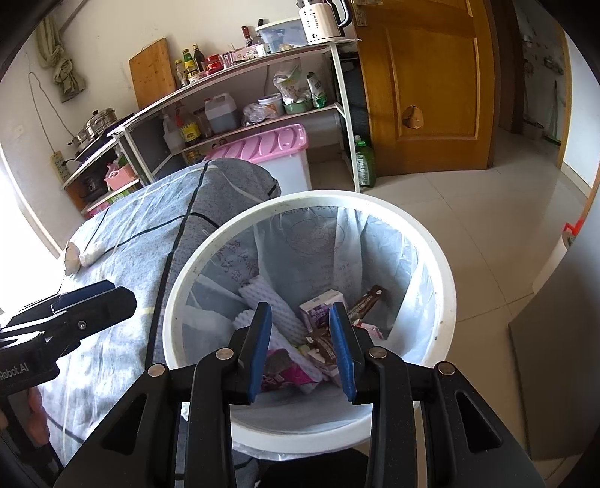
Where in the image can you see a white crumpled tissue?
[92, 255]

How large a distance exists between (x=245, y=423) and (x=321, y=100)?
4.056 feet

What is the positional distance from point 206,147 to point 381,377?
1.434 metres

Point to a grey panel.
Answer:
[554,356]

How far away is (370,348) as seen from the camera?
0.081 meters

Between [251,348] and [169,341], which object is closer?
[251,348]

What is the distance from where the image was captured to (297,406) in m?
0.159

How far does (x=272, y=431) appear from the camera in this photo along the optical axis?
10.6 cm

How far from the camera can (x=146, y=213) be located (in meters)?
0.345

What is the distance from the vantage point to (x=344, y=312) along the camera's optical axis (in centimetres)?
10.6

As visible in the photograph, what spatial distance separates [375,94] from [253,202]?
2.768ft

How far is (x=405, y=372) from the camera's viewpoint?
6.4cm

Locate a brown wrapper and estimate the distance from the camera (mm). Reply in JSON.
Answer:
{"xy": [365, 300], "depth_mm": 265}

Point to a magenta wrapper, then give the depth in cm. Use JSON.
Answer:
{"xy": [288, 371], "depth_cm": 18.3}

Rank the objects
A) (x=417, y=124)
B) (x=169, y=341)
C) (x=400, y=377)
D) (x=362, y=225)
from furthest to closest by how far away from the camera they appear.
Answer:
(x=417, y=124) → (x=362, y=225) → (x=169, y=341) → (x=400, y=377)

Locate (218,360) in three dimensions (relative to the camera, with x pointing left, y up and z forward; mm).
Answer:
(28, -38, 72)

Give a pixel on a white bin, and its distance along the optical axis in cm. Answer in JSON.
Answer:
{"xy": [319, 197], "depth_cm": 24.6}

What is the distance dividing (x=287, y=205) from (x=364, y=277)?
0.131m

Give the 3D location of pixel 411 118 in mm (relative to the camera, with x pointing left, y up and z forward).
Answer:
(-546, 645, 877)

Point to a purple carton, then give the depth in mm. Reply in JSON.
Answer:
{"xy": [319, 309], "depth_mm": 263}

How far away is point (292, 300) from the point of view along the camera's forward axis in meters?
0.306

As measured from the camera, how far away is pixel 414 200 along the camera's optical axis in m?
0.961

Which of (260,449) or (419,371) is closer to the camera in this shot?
(419,371)
